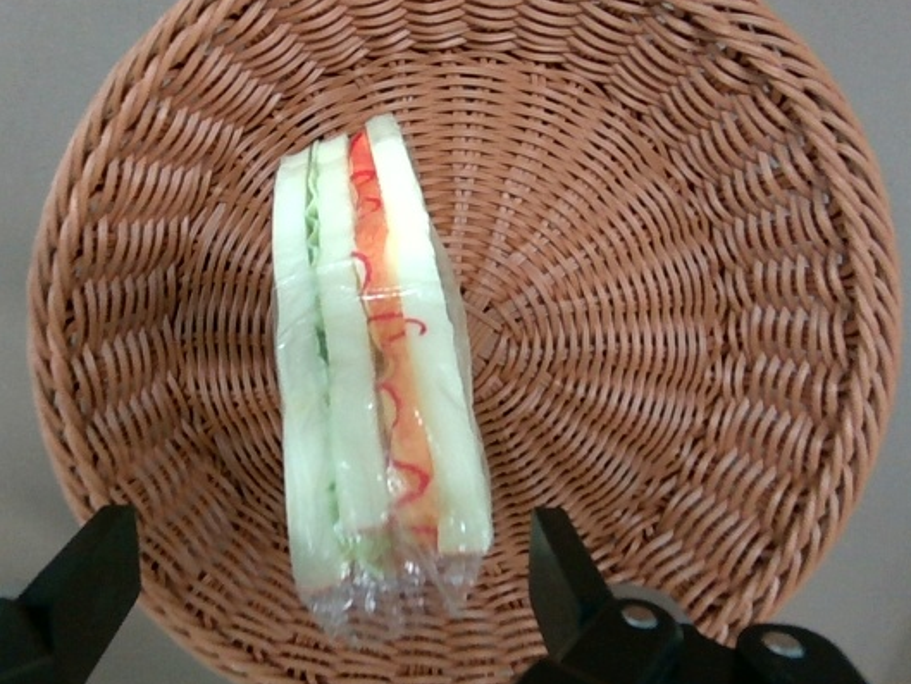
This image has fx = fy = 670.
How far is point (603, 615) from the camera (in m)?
0.105
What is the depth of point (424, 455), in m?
0.164
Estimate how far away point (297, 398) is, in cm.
17.8
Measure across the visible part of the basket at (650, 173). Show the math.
Physical size: about 28.9 cm
Edges: (39, 405), (880, 183)
Size in the image = sqrt((880 - 39)^2 + (405 - 183)^2) = 870 px
